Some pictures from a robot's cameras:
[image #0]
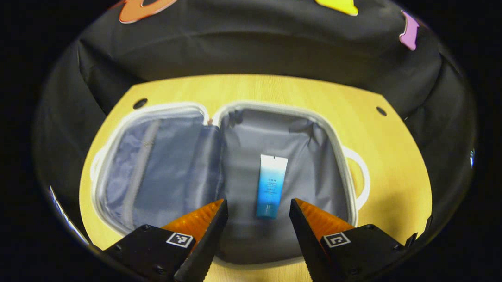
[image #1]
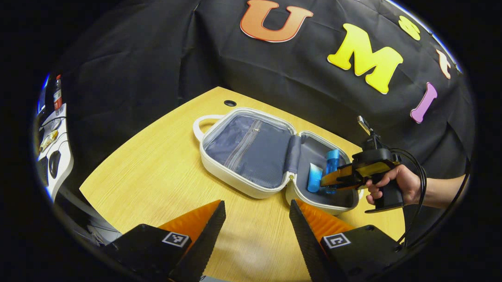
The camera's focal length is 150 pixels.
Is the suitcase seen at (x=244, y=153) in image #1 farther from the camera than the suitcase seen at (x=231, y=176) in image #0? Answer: yes
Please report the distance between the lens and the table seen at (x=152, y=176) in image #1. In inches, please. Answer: 9.8
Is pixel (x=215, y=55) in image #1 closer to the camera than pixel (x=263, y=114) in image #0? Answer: no
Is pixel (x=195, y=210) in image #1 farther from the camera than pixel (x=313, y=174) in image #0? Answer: no
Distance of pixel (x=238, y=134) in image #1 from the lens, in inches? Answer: 14.9
